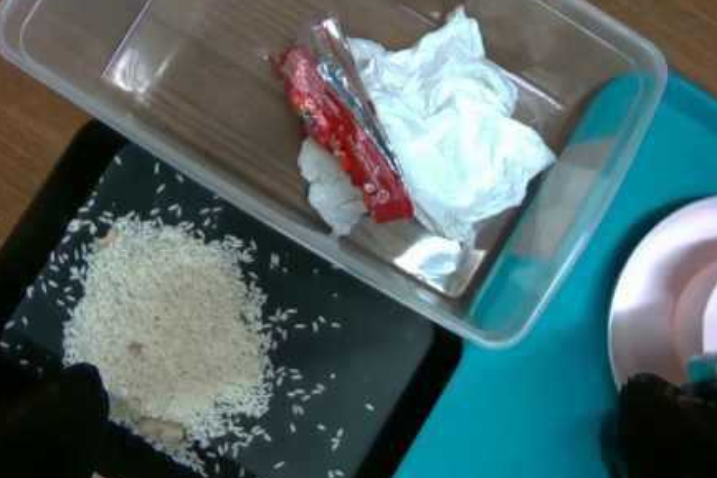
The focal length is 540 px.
| width (the red wrapper at pixel column 332, row 105) | 4.0 centimetres. |
| the red wrapper at pixel column 332, row 105 maximum length | 12.3 centimetres. |
